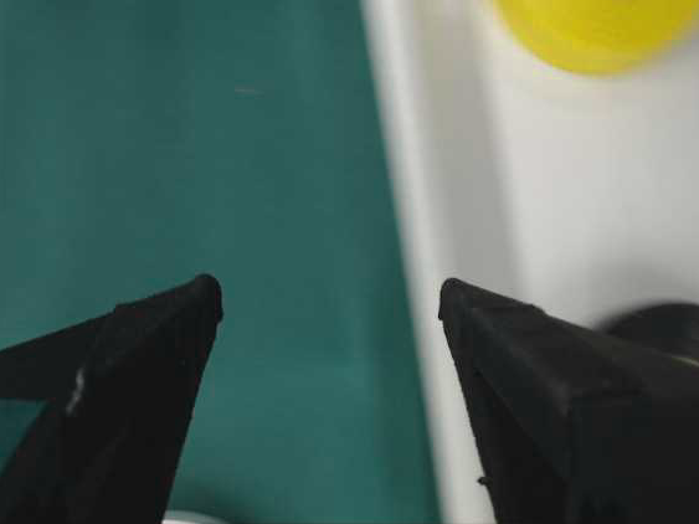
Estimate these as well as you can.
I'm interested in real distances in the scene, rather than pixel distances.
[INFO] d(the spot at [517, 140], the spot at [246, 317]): 10 cm.
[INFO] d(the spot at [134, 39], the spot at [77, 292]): 8 cm.
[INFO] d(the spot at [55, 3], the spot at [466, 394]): 20 cm.
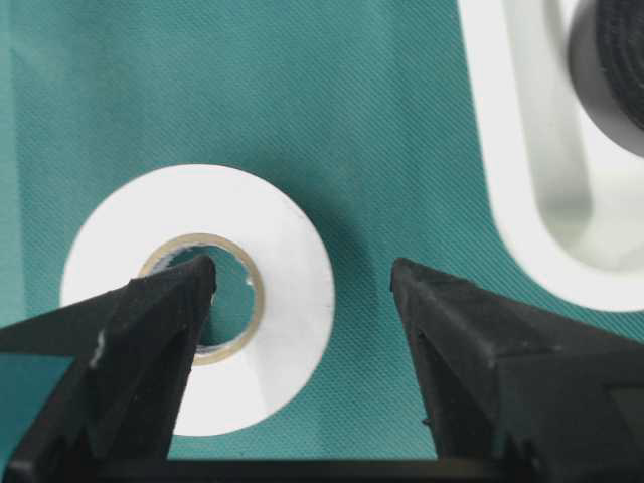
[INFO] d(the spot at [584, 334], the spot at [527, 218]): 7 cm.
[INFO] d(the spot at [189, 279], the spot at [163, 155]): 8 cm.
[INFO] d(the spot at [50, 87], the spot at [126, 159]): 3 cm.
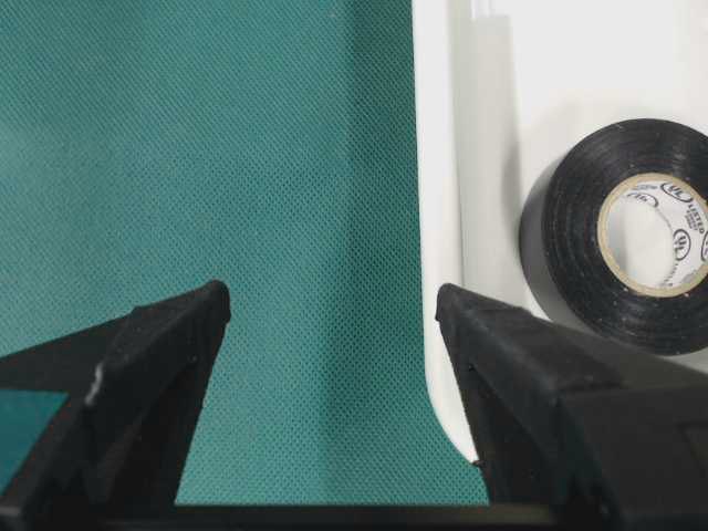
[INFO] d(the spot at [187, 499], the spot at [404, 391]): 7 cm.
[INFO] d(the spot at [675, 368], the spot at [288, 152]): 15 cm.
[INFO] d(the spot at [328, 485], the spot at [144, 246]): 9 cm.
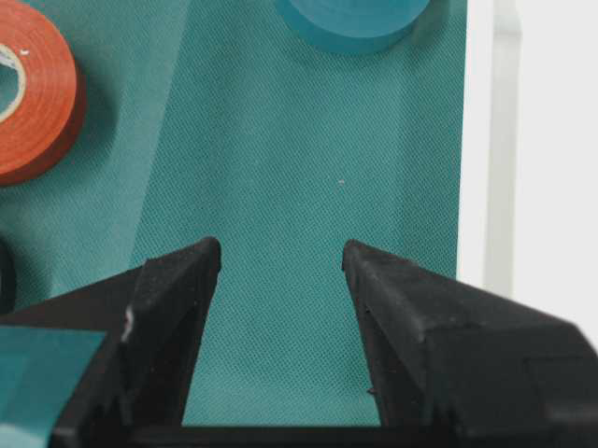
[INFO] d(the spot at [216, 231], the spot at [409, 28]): 12 cm.
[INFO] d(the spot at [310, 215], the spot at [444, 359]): 18 cm.
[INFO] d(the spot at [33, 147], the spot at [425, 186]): 16 cm.
